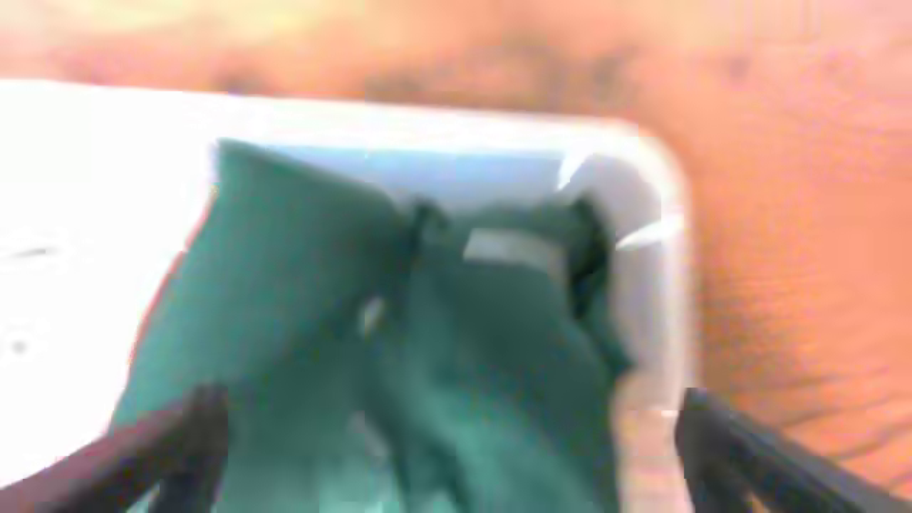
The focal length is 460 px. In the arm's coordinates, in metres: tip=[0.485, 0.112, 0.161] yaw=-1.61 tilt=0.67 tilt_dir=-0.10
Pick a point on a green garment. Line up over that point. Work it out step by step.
Green garment: pixel (426, 328)
Spot straight below the gripper: (444, 405)
Offset right in the image ~ -0.006 m
Offset up in the image ~ 0.025 m
Image right, in the arm's axes = (cos(yaw), sin(yaw)) = (cos(-1.61), sin(-1.61)) = (-0.039, -0.999)
Image up, in the arm's axes = (-sin(yaw), cos(yaw)) = (0.999, -0.039)
Move = offset right * image right + offset up * image up = -0.006 * (-0.039, -0.999) + 0.025 * (0.999, -0.039) = (0.025, 0.005) m
Goal = tip + move = (0.485, 0.112) + (0.025, 0.005) = (0.510, 0.117) m
Length of the move = sqrt(0.025**2 + 0.005**2) = 0.025 m
Lined up before moving (within 0.02 m)? 0.025 >= 0.02, so no
